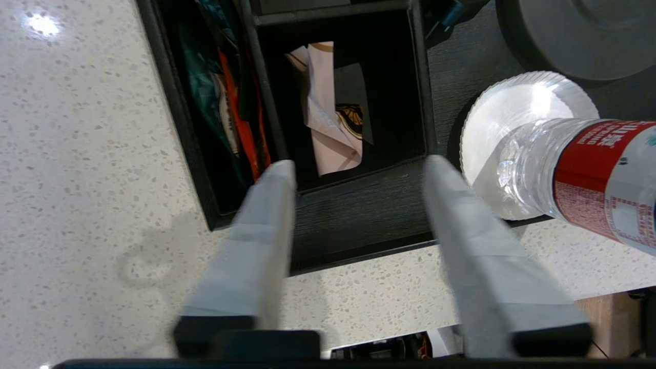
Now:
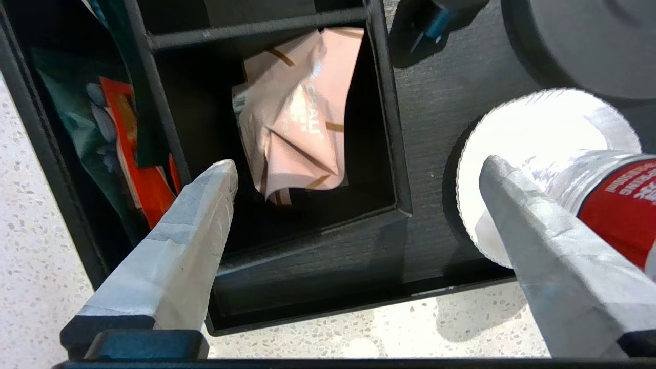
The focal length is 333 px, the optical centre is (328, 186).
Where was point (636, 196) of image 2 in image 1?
[599, 144]
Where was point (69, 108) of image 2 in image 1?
[197, 70]
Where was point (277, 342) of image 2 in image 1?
[305, 290]
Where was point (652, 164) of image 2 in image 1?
[609, 123]
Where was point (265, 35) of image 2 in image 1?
[333, 18]
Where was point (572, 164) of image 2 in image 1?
[548, 131]
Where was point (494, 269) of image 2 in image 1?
hidden
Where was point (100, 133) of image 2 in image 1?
[214, 90]
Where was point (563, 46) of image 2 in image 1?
[543, 37]
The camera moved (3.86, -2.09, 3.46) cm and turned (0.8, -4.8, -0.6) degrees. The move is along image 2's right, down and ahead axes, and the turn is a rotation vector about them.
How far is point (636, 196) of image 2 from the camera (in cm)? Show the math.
Match in image 1: (599, 144)
Lens distortion: small
Corrected for the turn = (599, 144) rotated by (-0.8, 4.8, 0.6) degrees = (649, 149)
Disparity in y = 149 - 196 = -47 px
Pixels from centre = 149 - 186 = -37 px
Depth = (focal length * move down - pixels from centre * move ahead) / disparity = (333 * (-2.09) - (-37) * 3.46) / (-47) = (-695.97 - (-128.02)) / (-47) = -567.95 / (-47) = 12.1 cm
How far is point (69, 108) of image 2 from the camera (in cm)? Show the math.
Match in image 1: (197, 70)
Lens distortion: small
Corrected for the turn = (197, 70) rotated by (-0.8, 4.8, 0.6) degrees = (230, 77)
Disparity in x = 230 - 69 = 161 px
Pixels from centre = 230 - 328 = -98 px
Depth = (focal length * move right - pixels from centre * move ahead) / disparity = (333 * 3.86 - (-98) * 3.46) / 161 = (1285.38 - (-339.08)) / 161 = 1624.46 / 161 = 10.1 cm
